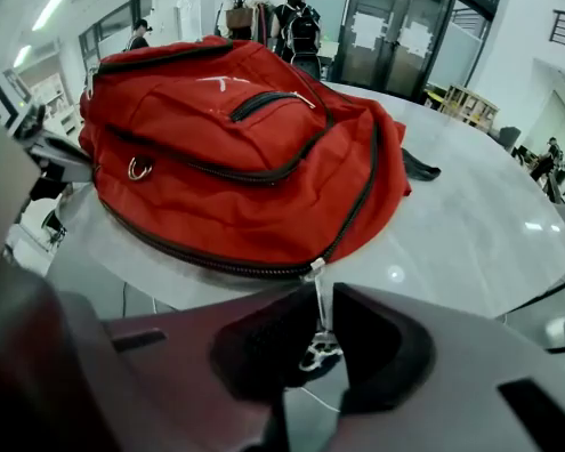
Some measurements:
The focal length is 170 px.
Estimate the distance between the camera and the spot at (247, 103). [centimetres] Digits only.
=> 13.9
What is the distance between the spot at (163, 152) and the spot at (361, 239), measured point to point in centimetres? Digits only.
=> 19.5
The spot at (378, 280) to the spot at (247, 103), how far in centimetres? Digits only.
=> 18.9
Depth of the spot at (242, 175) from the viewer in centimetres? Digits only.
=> 13.7
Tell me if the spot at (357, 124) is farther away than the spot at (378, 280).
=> Yes
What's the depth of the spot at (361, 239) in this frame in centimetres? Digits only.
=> 12.8
